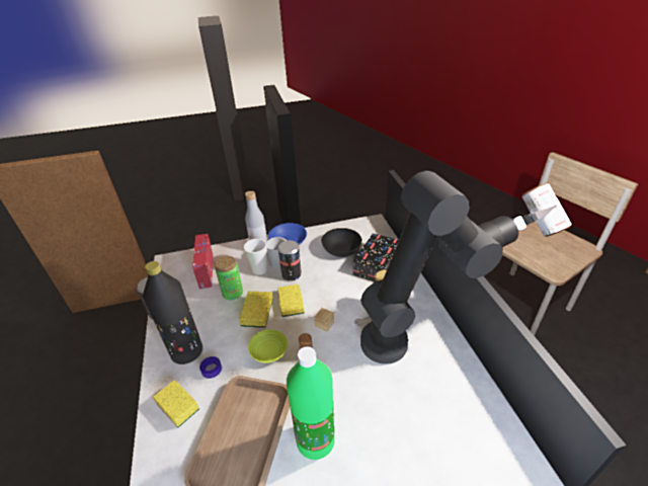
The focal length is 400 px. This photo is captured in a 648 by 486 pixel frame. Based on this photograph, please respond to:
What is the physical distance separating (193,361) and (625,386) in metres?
2.08

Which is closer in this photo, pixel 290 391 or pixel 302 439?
pixel 290 391

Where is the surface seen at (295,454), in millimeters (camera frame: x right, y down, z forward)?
(-63, 458, 873)

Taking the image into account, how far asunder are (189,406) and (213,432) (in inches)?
3.21

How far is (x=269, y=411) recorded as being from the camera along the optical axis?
37.35 inches

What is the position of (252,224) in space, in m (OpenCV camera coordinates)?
(-0.235, -0.062, 1.325)

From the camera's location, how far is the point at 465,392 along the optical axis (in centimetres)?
97.2

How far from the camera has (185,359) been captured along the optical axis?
1.05 m

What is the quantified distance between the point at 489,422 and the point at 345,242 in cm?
72.6

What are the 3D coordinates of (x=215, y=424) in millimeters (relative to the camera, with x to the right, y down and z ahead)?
(-250, 418, 926)

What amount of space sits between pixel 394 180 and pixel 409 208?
605 mm

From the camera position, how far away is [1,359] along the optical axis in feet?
7.36

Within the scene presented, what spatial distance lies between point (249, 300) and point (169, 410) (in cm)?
36.8

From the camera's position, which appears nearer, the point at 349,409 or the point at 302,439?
the point at 302,439

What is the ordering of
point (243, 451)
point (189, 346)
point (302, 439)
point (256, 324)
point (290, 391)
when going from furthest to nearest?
point (256, 324) > point (189, 346) > point (243, 451) > point (302, 439) > point (290, 391)

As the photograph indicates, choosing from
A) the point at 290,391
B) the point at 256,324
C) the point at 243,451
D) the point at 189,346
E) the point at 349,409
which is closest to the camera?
the point at 290,391

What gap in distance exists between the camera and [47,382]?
2.12 meters

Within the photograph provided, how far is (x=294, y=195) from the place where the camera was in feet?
8.56

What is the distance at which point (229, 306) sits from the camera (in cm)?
122.1

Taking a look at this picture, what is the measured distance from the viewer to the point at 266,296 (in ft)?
3.95

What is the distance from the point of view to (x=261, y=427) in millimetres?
919

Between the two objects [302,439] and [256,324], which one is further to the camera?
[256,324]

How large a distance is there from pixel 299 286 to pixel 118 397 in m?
1.40
